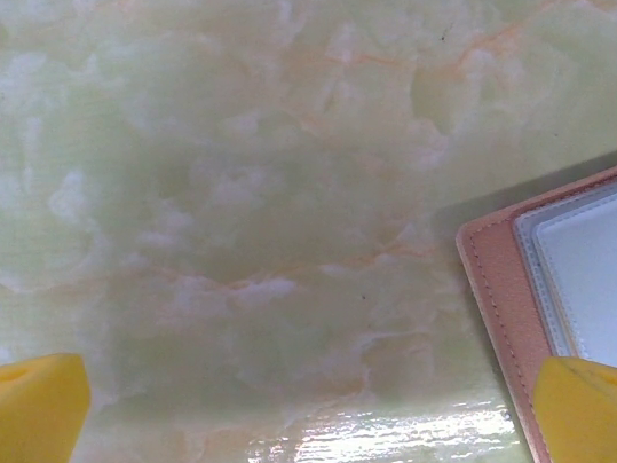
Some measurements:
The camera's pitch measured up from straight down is 1 deg.
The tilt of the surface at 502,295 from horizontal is 0 deg.
